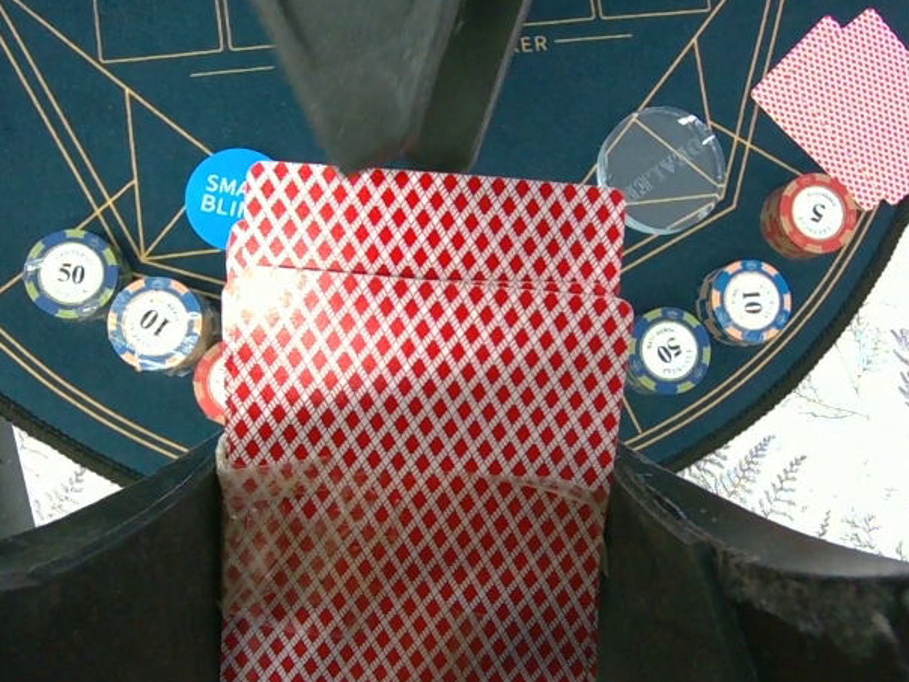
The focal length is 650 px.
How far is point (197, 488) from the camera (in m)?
0.10
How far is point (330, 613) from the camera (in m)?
0.11
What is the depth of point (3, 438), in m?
0.32
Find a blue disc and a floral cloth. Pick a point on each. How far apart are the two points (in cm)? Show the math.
Blue disc: at (215, 182), depth ≈ 30.9 cm
Floral cloth: at (894, 461), depth ≈ 33.3 cm
Offset in the image plane ≈ 36.9 cm
Depth offset = 33.3 − 30.9 = 2.4 cm
Distance = √(offset in the image plane² + depth offset²) = √(36.9² + 2.4²) = 37.0 cm
